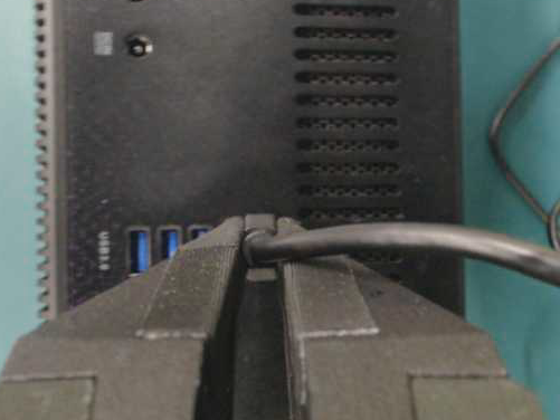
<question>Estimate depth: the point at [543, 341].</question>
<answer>around 39.4 cm</answer>
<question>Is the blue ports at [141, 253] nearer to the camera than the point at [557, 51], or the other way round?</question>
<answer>the blue ports at [141, 253]</answer>
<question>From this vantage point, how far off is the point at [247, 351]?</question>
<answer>around 19.1 cm</answer>
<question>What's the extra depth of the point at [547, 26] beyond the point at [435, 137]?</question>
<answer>around 19.7 cm</answer>
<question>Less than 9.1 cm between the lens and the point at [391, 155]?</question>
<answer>no</answer>
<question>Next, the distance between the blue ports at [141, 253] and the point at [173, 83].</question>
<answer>around 4.5 cm</answer>
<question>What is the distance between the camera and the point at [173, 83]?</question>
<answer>around 18.7 cm</answer>
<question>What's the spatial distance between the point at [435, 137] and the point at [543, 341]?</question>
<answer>around 23.8 cm</answer>
